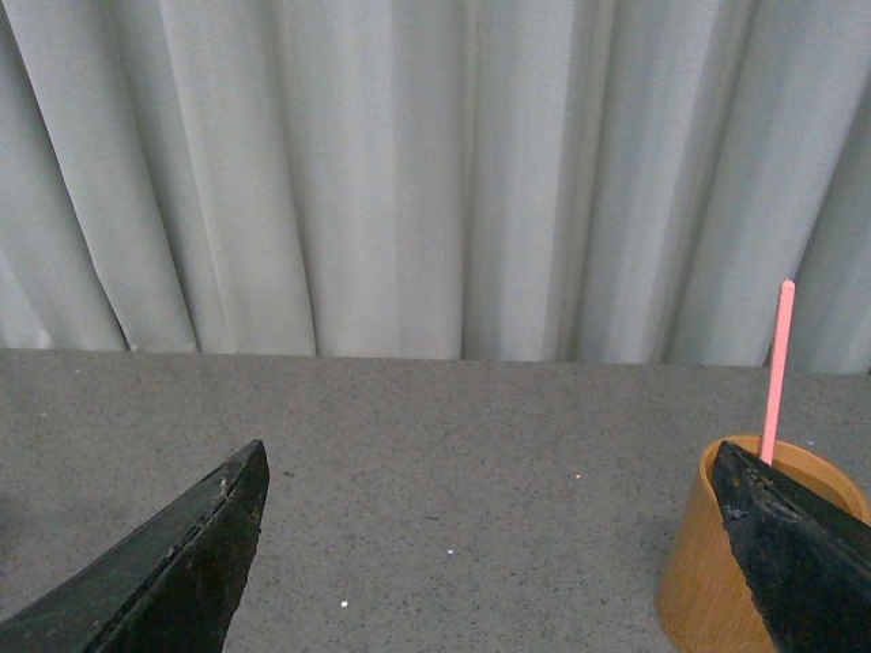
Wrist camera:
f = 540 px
offset from gripper axis to the tan cylindrical holder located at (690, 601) (m; count right and down as positive) = [0.145, 0.234]
the pink chopstick lateral position vs fingertips (m; count right as positive) = 0.198
the tan cylindrical holder range from camera (m) = 0.324
